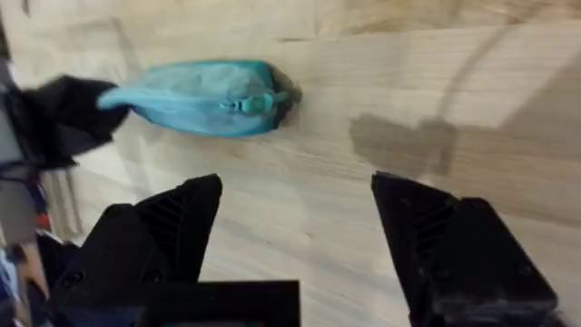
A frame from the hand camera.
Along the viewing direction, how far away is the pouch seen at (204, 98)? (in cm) 31.1 centimetres
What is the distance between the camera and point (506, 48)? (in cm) 23.0 centimetres
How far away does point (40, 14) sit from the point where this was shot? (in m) 0.631 metres
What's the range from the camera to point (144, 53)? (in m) 0.471 metres
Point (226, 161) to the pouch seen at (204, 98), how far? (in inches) 5.1 inches
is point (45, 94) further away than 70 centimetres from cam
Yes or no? no
